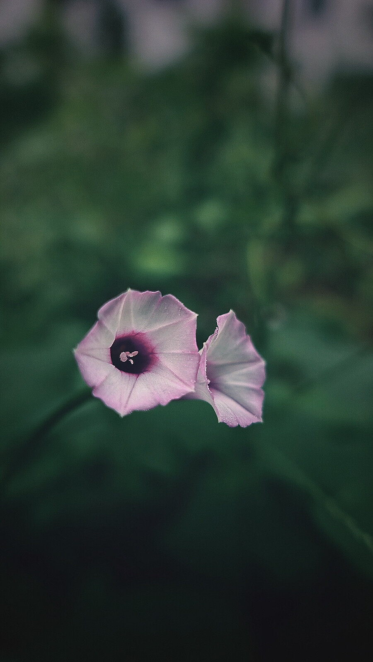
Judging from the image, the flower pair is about 34 mm long.
